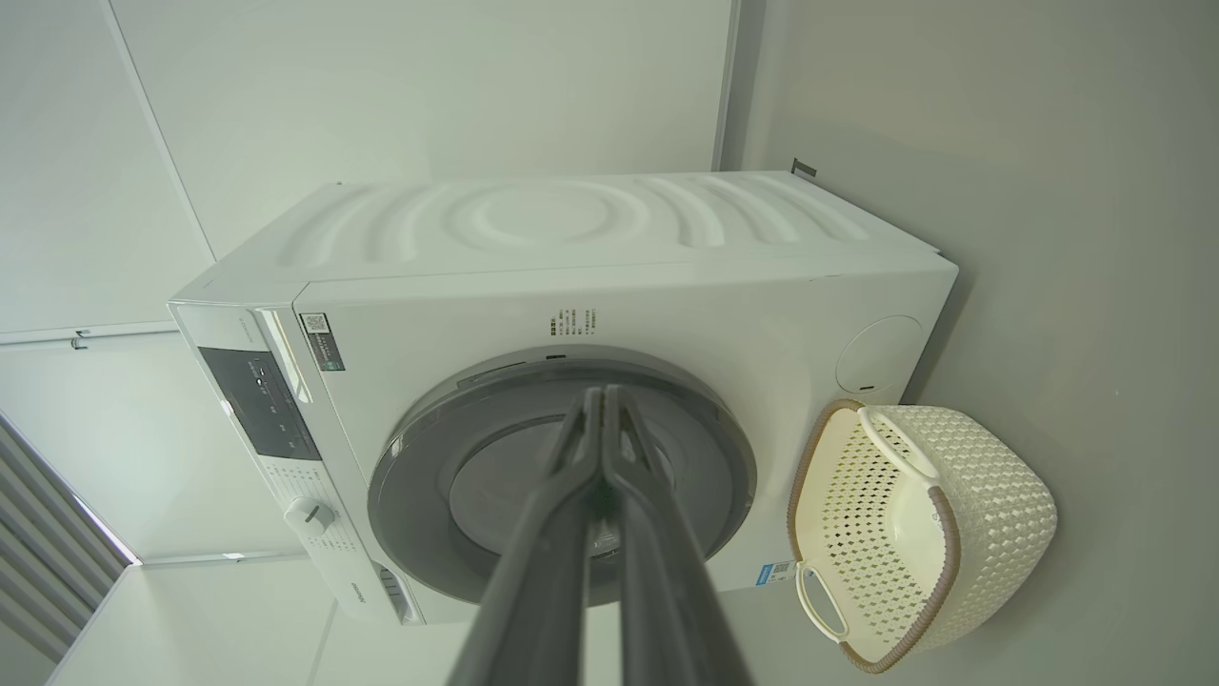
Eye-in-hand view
Am I right that the basket is wider than 200 millimeters? Return a boolean.
true

Estimate how far from the lens the basket is. Measure in millimetres.
591

